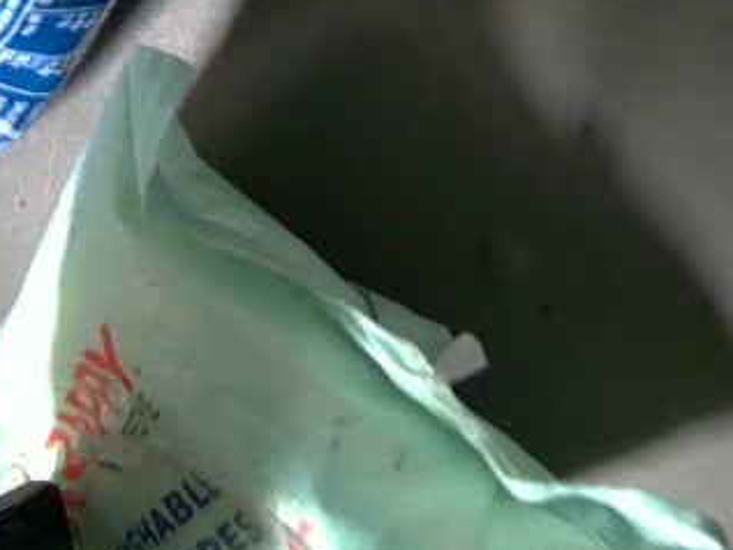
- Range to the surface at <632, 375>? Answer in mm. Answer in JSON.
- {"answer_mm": 92}
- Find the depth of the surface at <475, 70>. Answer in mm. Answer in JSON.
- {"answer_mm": 80}
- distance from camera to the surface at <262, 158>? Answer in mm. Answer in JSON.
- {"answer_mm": 93}
